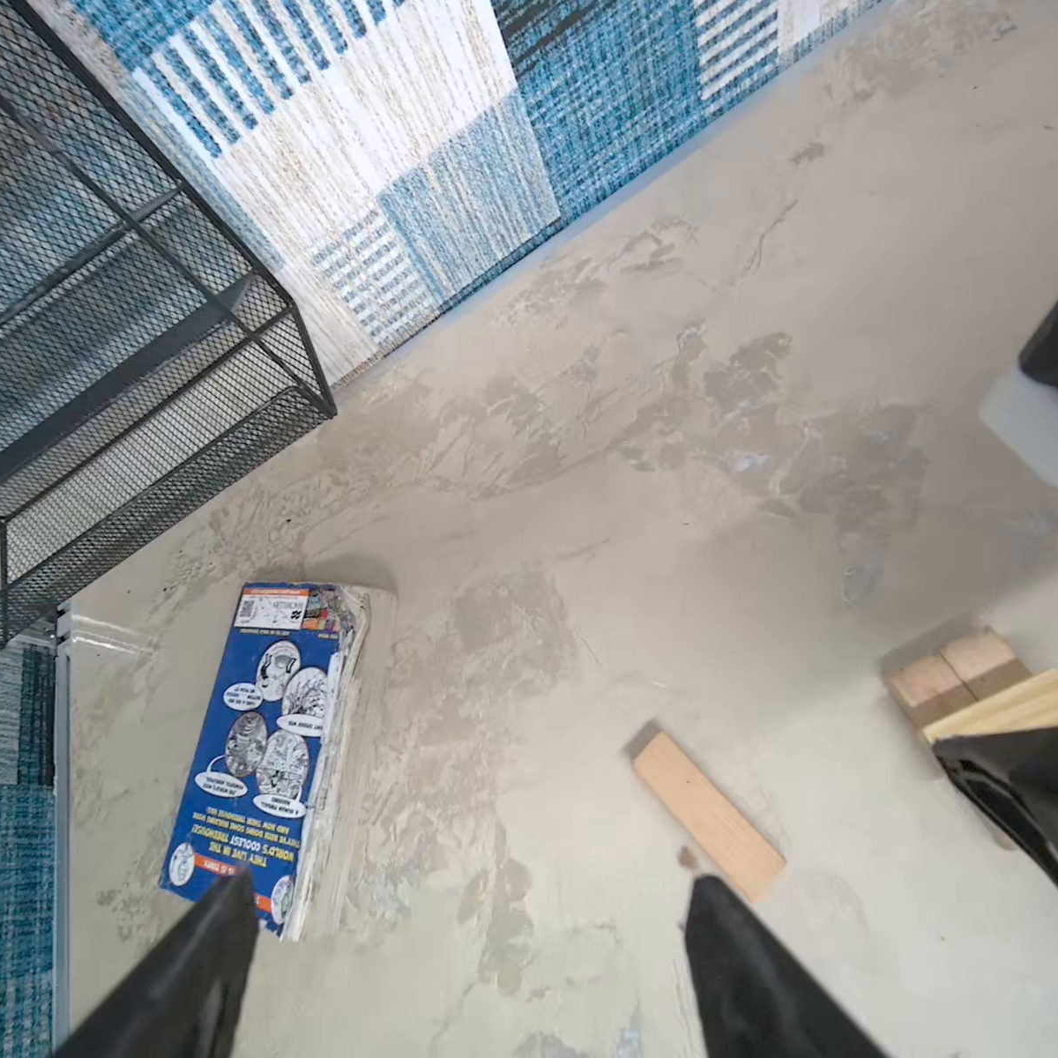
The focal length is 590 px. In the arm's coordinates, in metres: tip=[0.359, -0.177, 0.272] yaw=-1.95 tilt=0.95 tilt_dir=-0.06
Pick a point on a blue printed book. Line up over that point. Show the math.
Blue printed book: at (248, 821)
Going straight down, the gripper lands at: (661, 807)
Offset right in the image ≈ -0.252 m
Offset up in the image ≈ -0.006 m
Image right, in the arm's axes = (cos(yaw), sin(yaw)) = (cos(-1.95), sin(-1.95)) = (-0.370, -0.929)
Image up, in the arm's axes = (-sin(yaw), cos(yaw)) = (0.929, -0.370)
Move = offset right * image right + offset up * image up = -0.252 * (-0.370, -0.929) + (-0.006) * (0.929, -0.370) = (0.088, 0.236) m
Target = tip + move = (0.359, -0.177) + (0.088, 0.236) = (0.447, 0.059) m
Distance to move = sqrt(0.088^2 + 0.236^2) = 0.252 m
Lined up before moving (within 0.02 m)? 0.252 >= 0.02, so no
